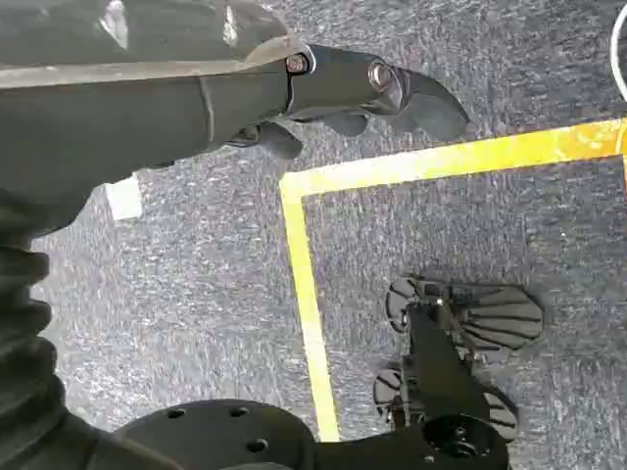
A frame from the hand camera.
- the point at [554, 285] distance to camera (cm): 56
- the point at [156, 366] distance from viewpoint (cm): 108
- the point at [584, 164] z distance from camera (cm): 52
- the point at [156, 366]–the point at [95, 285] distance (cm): 28
